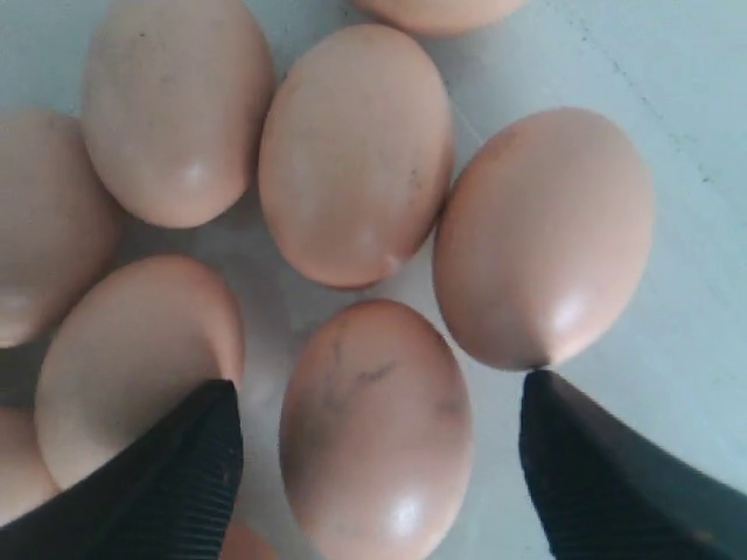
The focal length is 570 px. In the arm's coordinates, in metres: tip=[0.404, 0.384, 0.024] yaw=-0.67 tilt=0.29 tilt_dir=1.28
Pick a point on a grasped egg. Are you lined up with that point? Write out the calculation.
Grasped egg: at (377, 419)
Going straight down, the gripper lands at: (379, 417)
Offset right in the picture ≈ 0.000 m
Offset up in the picture ≈ 0.004 m
Picture right, in the arm's axes = (cos(yaw), sin(yaw)) = (cos(-0.67), sin(-0.67)) = (0.784, -0.621)
Picture up, in the arm's axes = (-sin(yaw), cos(yaw)) = (0.621, 0.784)
Move = offset right × picture right + offset up × picture up = 0.000 × (0.784, -0.621) + 0.004 × (0.621, 0.784) = (0.002, 0.003) m
New position = tip + move = (0.404, 0.384) + (0.002, 0.003) = (0.406, 0.387) m
Distance to move = √(0.002² + 0.003²) = 0.004 m
Lined up (within 0.02 m)? 0.004 < 0.02, so yes
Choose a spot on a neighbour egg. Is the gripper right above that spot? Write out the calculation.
Neighbour egg: at (61, 221)
Going straight down, the gripper lands at: (379, 417)
Offset right in the picture ≈ -0.069 m
Offset up in the picture ≈ 0.039 m
Picture right, in the arm's axes = (cos(yaw), sin(yaw)) = (cos(-0.67), sin(-0.67)) = (0.784, -0.621)
Picture up, in the arm's axes = (-sin(yaw), cos(yaw)) = (0.621, 0.784)
Move = offset right × picture right + offset up × picture up = -0.069 × (0.784, -0.621) + 0.039 × (0.621, 0.784) = (-0.030, 0.073) m
New position = tip + move = (0.404, 0.384) + (-0.030, 0.073) = (0.374, 0.457) m
Distance to move = √((-0.030)² + 0.073²) = 0.079 m
Lined up (within 0.02 m)? 0.079 ≥ 0.02, so no
